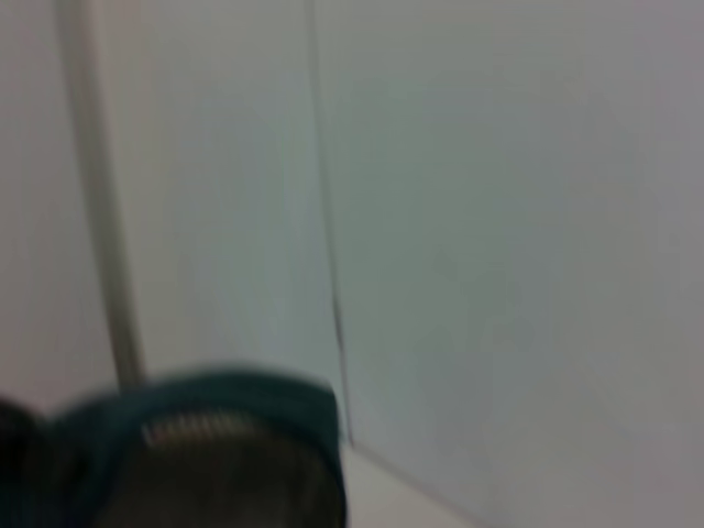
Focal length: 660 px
point x=185, y=46 distance from lens (m) = 0.740
distance between point x=274, y=184 and point x=226, y=152 (m) = 0.107
farther from camera (point x=536, y=332 vs point x=226, y=152) = point x=226, y=152
point x=510, y=163 to point x=89, y=378 straight line (m) = 1.087
point x=185, y=46–point x=536, y=332 distance (m) = 0.534
point x=15, y=114 depth (from camera) (m) = 1.102
